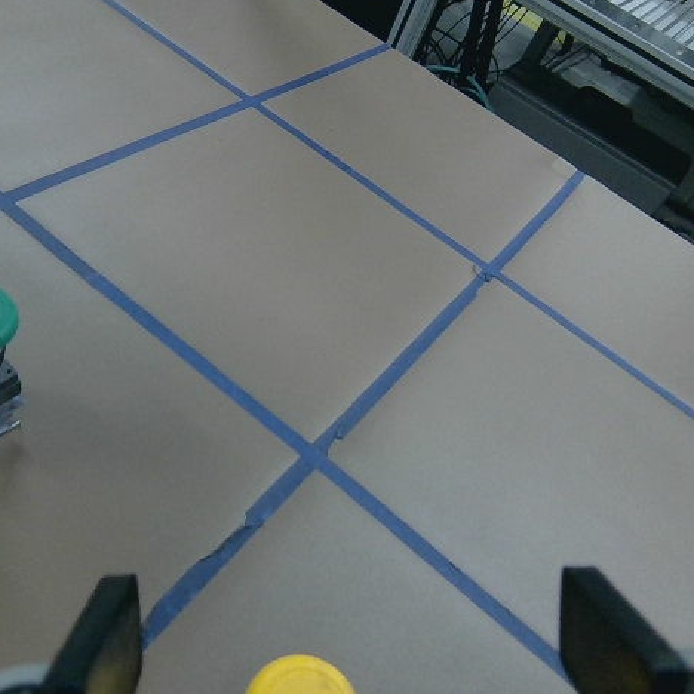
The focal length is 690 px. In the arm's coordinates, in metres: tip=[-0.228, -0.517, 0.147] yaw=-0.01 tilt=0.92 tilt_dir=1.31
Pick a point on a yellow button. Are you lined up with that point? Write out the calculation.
Yellow button: pixel (298, 672)
Going straight down, the gripper lands at: (270, 681)
Offset right in the picture: about 0.009 m
Offset up in the picture: about 0.003 m
Picture right, in the arm's axes = (cos(yaw), sin(yaw)) = (cos(-0.01), sin(-0.01)) = (1.000, -0.010)
Picture up, in the arm's axes = (-sin(yaw), cos(yaw)) = (0.010, 1.000)
Move = offset right * picture right + offset up * picture up = 0.009 * (1.000, -0.010) + 0.003 * (0.010, 1.000) = (0.009, 0.003) m
Target = tip + move = (-0.228, -0.517) + (0.009, 0.003) = (-0.219, -0.514) m
Length of the move = sqrt(0.009^2 + 0.003^2) = 0.009 m
Lined up (within 0.02 m)? 0.009 < 0.02, so yes
